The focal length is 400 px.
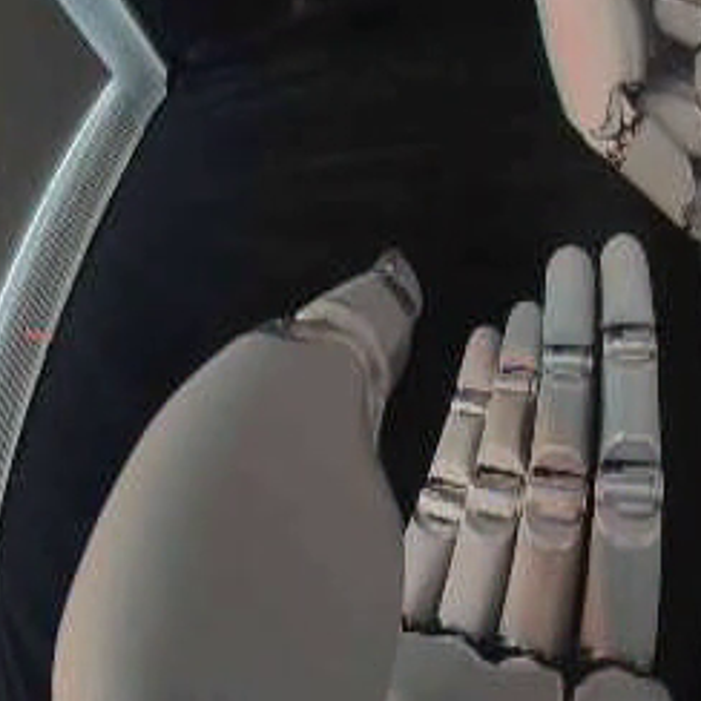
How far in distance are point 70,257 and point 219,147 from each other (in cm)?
62.3

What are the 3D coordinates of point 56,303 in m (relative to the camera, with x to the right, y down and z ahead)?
(-1.007, -0.155, 1.107)

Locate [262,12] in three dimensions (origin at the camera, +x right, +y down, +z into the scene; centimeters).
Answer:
(-35.5, -111.1, 136.0)

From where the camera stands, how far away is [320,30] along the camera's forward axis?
1198 millimetres

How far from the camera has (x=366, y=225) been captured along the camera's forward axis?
0.787 m

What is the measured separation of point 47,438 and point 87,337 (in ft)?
0.885

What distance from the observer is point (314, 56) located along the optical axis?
1132 millimetres

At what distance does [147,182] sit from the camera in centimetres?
118.9

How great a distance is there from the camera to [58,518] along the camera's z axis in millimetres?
807

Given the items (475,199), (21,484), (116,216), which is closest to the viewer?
(475,199)

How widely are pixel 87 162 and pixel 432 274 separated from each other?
4.251 feet

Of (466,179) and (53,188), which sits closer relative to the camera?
(466,179)

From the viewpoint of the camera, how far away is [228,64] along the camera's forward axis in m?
1.334

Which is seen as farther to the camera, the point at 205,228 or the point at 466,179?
the point at 205,228

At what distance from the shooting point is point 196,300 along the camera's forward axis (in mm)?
880

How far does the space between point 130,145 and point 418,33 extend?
109.7 cm

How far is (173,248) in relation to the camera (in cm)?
99.1

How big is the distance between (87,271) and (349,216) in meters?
0.939

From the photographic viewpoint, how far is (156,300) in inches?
36.91

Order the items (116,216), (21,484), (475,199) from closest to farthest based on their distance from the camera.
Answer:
(475,199), (21,484), (116,216)

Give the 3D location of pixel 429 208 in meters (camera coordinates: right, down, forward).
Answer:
(0.156, -0.229, 0.749)

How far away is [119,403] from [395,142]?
0.828 m
